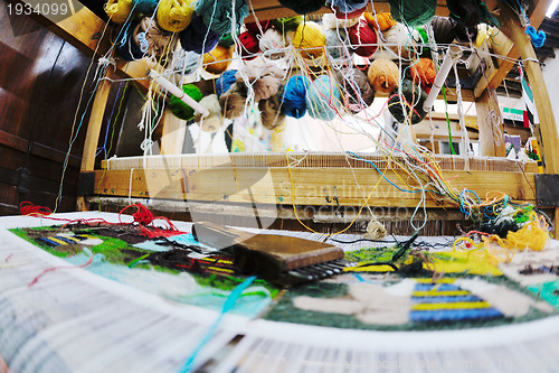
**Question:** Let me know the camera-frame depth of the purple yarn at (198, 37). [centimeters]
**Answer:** The depth is 57.4 cm.

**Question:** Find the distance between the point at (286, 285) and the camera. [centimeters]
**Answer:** Maybe 25.1 cm.

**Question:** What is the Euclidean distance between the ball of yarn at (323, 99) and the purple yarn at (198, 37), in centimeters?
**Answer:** That's roughly 30.4 cm.

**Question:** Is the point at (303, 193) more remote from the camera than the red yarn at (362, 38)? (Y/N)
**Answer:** N

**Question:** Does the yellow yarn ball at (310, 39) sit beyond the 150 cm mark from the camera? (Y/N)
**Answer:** N

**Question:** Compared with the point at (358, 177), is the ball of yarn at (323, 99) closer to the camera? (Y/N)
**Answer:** N

